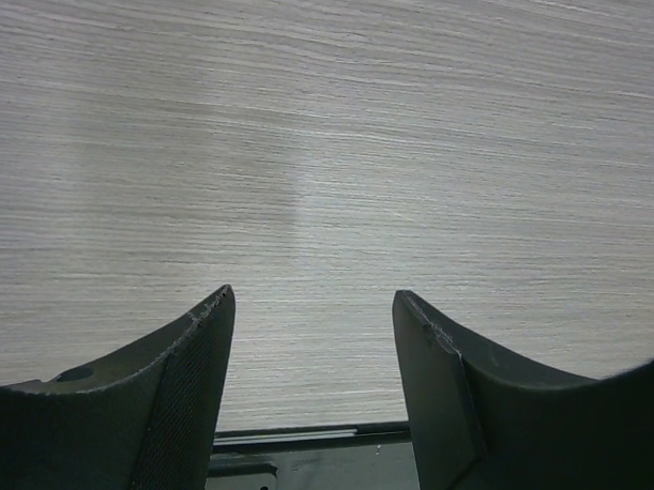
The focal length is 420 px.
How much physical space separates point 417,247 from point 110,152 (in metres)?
0.216

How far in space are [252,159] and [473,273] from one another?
0.625 feet

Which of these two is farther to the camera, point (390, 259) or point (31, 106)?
point (390, 259)

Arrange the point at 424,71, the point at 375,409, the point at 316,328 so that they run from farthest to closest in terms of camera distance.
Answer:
1. the point at 375,409
2. the point at 316,328
3. the point at 424,71

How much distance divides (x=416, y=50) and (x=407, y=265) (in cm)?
15.0

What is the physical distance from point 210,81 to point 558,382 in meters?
0.250

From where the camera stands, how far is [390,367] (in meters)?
0.332

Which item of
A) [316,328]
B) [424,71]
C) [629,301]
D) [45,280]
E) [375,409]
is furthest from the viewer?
[629,301]

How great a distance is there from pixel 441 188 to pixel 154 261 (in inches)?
8.09

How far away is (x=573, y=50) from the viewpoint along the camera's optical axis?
0.307 m

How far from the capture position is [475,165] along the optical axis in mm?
310

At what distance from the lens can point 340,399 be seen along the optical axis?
32.8cm

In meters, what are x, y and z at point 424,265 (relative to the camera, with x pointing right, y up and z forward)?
(0.074, -0.016, 0.319)

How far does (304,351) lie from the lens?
312 millimetres

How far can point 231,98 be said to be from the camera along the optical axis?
0.854 ft

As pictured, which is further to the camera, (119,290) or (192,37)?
(119,290)

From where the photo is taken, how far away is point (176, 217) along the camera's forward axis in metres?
0.269

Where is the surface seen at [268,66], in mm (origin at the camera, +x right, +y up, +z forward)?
(-37, 111, 261)

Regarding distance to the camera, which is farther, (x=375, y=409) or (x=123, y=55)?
(x=375, y=409)

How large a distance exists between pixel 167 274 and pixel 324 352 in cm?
12.7

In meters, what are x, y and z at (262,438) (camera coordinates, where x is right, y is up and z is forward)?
(-0.049, -0.148, 0.321)

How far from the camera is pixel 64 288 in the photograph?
0.860 ft

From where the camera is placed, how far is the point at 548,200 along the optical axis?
331mm
